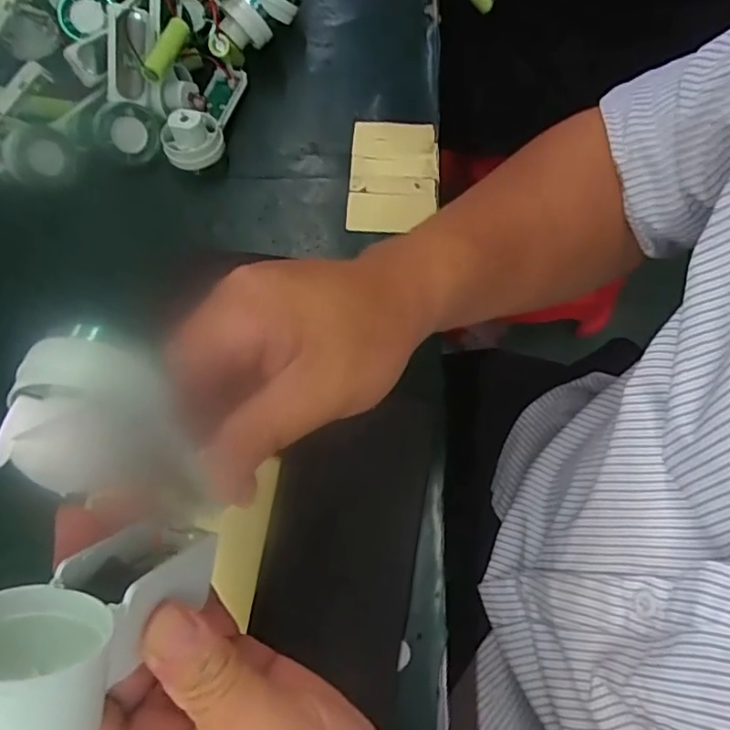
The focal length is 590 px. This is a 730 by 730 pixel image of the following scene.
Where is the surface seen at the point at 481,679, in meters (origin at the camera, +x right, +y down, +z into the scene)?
(0.082, 0.221, 0.414)

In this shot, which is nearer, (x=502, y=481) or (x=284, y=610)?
(x=284, y=610)

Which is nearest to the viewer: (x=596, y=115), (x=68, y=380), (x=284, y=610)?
(x=68, y=380)

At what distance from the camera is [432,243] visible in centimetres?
27.2

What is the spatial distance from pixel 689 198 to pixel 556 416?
22.5 cm

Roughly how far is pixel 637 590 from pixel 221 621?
0.187 m

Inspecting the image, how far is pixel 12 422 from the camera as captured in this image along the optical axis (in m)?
0.152

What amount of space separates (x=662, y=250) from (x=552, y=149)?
0.089 m

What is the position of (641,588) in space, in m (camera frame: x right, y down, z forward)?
(0.127, 0.103, 0.271)

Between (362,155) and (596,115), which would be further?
(362,155)

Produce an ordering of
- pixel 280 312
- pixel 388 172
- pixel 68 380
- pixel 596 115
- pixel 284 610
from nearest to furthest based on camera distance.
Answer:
1. pixel 68 380
2. pixel 280 312
3. pixel 284 610
4. pixel 596 115
5. pixel 388 172

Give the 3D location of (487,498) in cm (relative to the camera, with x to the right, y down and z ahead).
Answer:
(10.4, 11.3, 50.0)

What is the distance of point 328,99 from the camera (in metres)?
0.443

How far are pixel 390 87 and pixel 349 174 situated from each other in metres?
0.095

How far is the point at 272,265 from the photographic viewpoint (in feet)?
0.722

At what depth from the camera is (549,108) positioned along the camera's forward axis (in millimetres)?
686

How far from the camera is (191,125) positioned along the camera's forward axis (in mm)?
385

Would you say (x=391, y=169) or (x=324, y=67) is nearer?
(x=391, y=169)

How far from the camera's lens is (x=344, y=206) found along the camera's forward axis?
0.397 m

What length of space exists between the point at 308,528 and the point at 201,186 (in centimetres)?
24.2

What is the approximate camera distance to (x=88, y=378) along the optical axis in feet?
0.499

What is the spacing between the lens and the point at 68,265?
404 millimetres

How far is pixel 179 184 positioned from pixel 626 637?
14.48 inches
